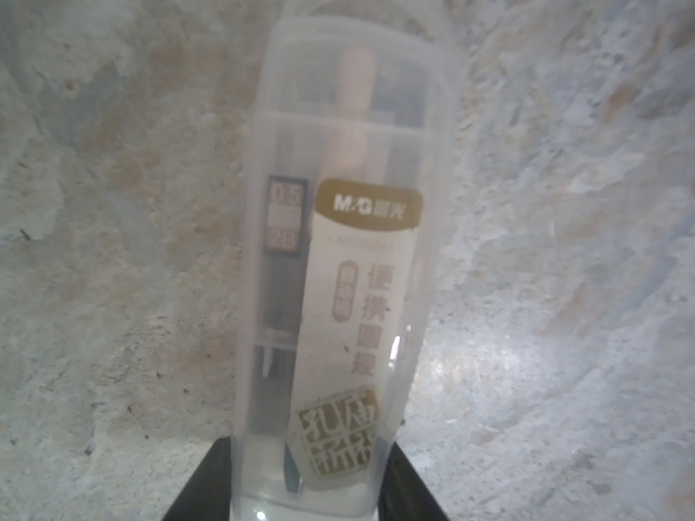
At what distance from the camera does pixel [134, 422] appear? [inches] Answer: 3.5 in
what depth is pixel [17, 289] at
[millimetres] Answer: 76 mm
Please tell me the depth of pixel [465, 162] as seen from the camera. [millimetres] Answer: 83 mm
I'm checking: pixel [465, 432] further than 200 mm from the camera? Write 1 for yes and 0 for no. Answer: 0
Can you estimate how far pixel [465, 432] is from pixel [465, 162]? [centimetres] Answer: 7.7 cm
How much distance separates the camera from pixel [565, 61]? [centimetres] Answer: 8.0 cm
